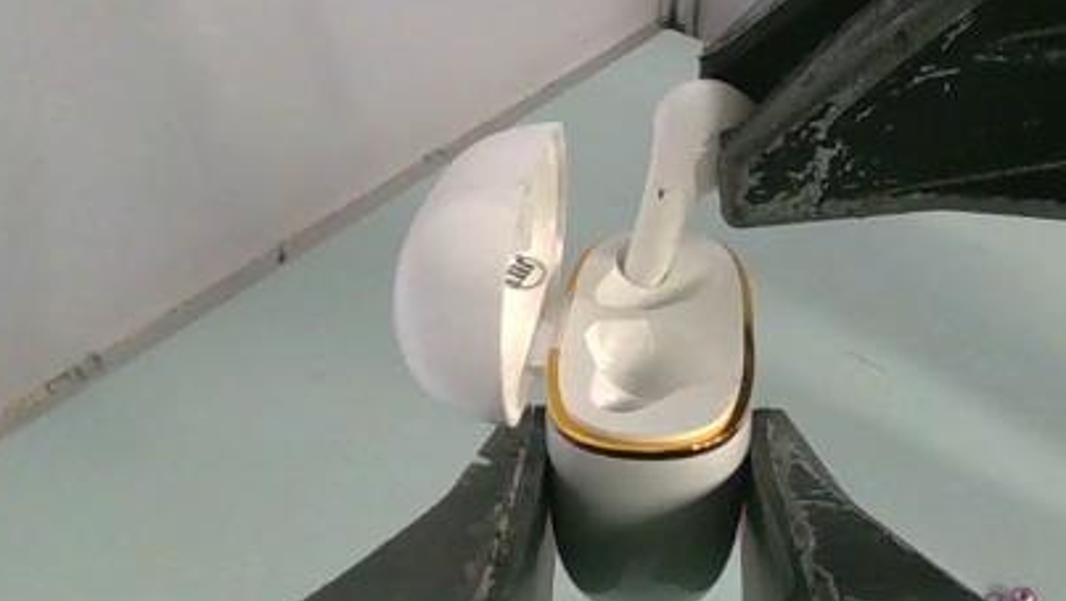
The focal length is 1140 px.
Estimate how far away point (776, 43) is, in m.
0.14
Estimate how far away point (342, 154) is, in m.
0.73
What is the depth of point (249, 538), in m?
0.54
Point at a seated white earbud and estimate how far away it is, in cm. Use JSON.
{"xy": [636, 337], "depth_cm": 13.0}
